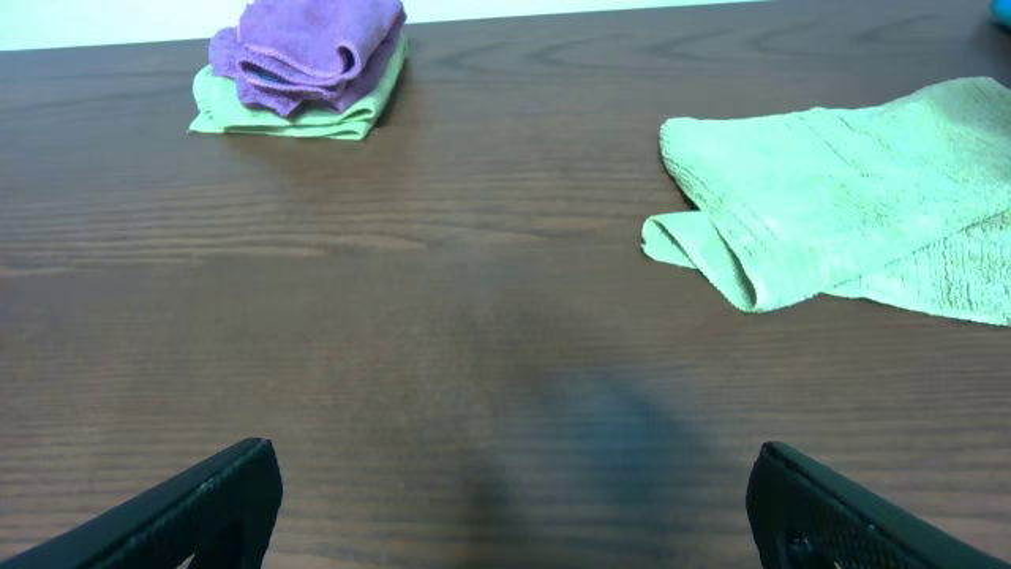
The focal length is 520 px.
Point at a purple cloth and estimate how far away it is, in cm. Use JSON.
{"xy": [307, 49], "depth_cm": 36.0}
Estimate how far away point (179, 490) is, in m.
0.07
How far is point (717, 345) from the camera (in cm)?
26.1
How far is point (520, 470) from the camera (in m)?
0.22
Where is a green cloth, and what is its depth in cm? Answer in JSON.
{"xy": [850, 199], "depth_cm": 33.1}
